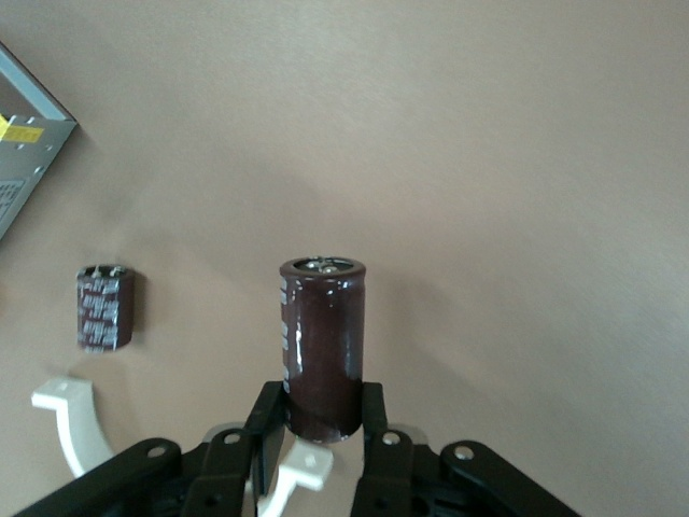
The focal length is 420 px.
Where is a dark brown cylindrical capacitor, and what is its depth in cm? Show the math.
Pixel: (323, 338)
Edge pixels: (322, 257), (322, 443)
Size in pixels = 443 − 257 = 186 px
Real size ≈ 6.7 cm
Depth = focal length × real size / size in pixels = 420 × 6.7 / 186 = 15.1 cm
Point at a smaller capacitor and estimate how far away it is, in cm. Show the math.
Pixel: (103, 309)
Edge pixels: (106, 265), (106, 350)
Size in pixels = 350 − 265 = 85 px
Real size ≈ 5.1 cm
Depth = focal length × real size / size in pixels = 420 × 5.1 / 85 = 25.2 cm
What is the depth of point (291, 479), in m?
0.240
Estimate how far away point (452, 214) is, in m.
0.214
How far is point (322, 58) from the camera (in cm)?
20.9
